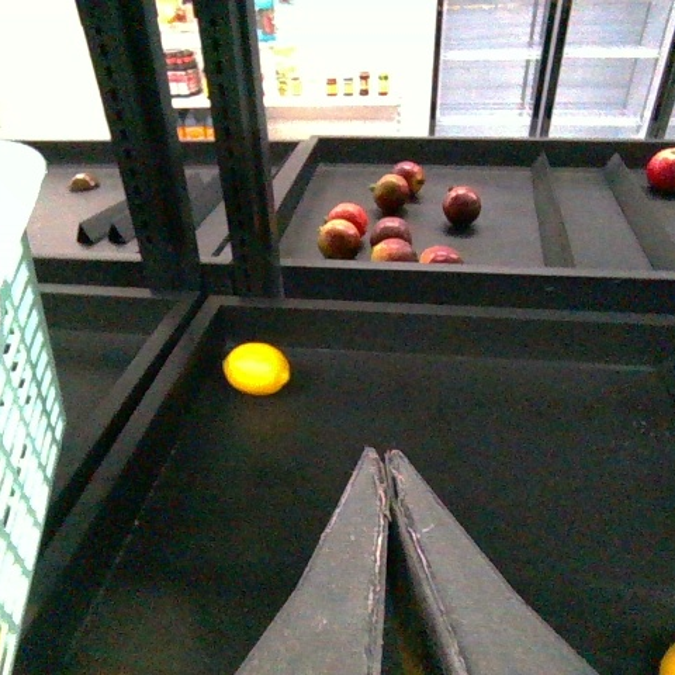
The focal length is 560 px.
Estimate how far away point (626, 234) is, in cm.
110.5
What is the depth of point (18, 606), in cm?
28.6
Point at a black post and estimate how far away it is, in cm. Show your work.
Position in the image: (246, 113)
Edges: (216, 151), (268, 143)
Size in pixels = √((268 - 216)² + (151 - 143)²) = 53 px
Actual size ≈ 7.2 cm
Distance from the camera = focal length × actual size / size in pixels = 560 × 7.2 / 53 = 76.1 cm
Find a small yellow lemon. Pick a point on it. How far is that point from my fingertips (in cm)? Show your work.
Where the fingertips would meet: pixel (380, 470), depth ≈ 10.0 cm
Small yellow lemon: pixel (256, 366), depth ≈ 76.4 cm
Ahead = object depth - fingertip depth = 76.4 - 10.0 = 66.4 cm
Right of the fingertips ≈ -11.7 cm
Down from the fingertips ≈ 0.7 cm
Distance = √(ahead² + right² + down²) = √(66.4² + (-11.7)² + 0.7²) = 67.4 cm
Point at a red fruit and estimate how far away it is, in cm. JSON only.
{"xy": [671, 169], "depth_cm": 126.1}
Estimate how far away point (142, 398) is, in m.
0.696
